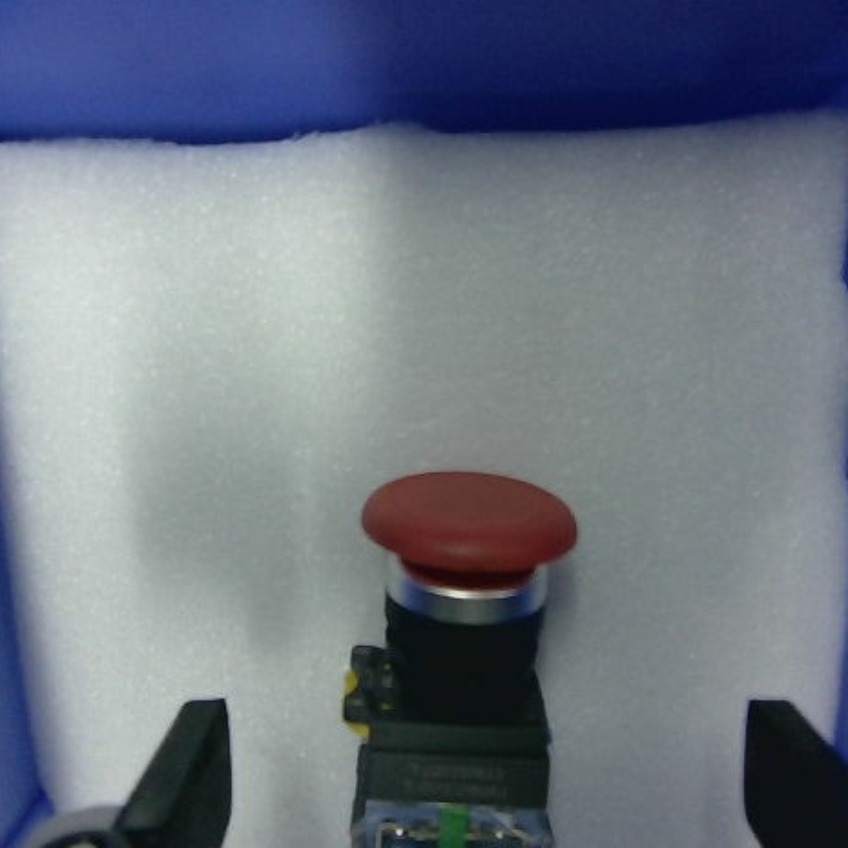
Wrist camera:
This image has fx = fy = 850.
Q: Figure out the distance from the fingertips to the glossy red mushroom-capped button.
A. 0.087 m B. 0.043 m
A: B
